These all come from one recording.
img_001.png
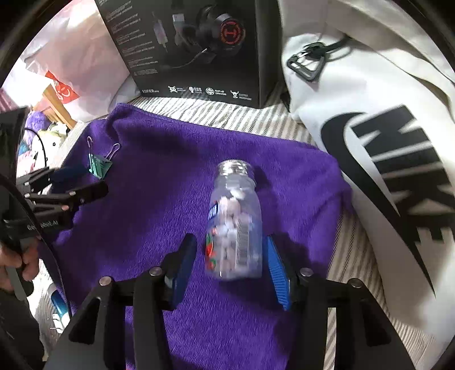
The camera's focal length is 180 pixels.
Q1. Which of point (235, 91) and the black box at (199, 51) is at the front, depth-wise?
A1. Looks like the black box at (199, 51).

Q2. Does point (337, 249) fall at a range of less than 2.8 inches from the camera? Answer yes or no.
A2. No.

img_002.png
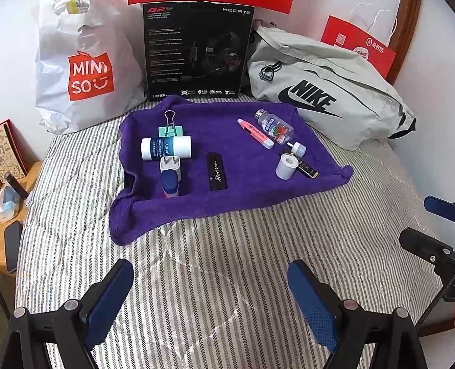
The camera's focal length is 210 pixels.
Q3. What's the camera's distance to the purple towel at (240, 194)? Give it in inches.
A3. Somewhere near 10.2 inches.

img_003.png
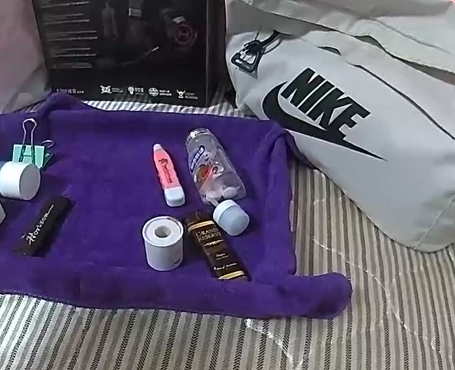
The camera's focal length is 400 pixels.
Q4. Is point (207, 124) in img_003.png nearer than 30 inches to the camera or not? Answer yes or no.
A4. Yes.

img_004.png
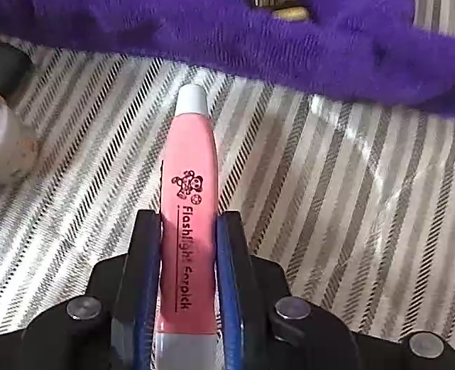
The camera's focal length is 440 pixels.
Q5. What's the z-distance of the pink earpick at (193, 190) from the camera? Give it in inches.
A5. Around 4.8 inches.

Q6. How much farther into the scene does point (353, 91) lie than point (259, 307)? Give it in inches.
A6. Just about 2.5 inches.

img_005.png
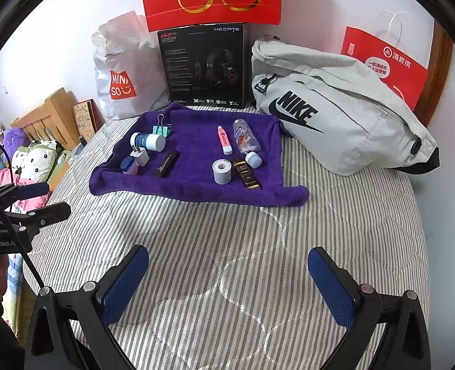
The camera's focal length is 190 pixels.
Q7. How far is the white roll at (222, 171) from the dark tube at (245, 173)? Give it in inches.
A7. Roughly 1.7 inches in a straight line.

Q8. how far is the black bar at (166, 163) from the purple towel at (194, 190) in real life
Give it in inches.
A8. About 3.8 inches apart.

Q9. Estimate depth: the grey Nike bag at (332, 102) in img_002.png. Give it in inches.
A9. It's about 14.6 inches away.

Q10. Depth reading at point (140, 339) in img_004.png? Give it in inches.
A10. Approximately 3.0 inches.

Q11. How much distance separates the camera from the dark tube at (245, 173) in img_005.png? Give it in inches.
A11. Depth: 12.3 inches.

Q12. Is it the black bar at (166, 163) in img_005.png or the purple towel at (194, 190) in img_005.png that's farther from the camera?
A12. I think the black bar.

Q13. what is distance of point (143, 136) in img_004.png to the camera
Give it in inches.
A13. It's roughly 6.6 inches from the lens.

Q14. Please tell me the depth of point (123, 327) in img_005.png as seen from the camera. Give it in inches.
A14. 6.8 inches.

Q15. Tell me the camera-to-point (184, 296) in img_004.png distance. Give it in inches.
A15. 4.4 inches.

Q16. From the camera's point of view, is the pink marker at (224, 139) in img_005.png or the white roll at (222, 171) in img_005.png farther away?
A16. My answer is the pink marker.

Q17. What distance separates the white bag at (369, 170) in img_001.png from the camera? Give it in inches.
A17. I'd estimate 3.3 inches.

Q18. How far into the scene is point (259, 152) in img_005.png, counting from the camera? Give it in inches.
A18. The camera is 14.1 inches from point (259, 152) in img_005.png.

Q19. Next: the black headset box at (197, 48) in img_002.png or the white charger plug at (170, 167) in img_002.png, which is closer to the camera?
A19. Looks like the white charger plug.

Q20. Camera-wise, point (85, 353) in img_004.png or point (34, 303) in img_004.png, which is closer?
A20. point (85, 353) in img_004.png

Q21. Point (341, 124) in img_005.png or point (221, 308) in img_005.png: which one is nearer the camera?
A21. That's point (221, 308) in img_005.png.

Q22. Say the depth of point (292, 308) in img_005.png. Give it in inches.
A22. Approximately 7.5 inches.

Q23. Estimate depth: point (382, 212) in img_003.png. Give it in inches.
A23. Close to 13.6 inches.

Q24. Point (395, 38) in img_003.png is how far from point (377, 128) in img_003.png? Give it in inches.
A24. ~3.6 inches

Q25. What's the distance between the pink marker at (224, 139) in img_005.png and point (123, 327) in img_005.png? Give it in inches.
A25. About 14.8 inches, straight-line.

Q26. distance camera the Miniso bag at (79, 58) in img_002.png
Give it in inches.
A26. Its depth is about 9.0 inches.

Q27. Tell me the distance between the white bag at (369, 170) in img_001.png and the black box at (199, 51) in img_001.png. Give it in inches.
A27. My estimate is 7.7 inches.

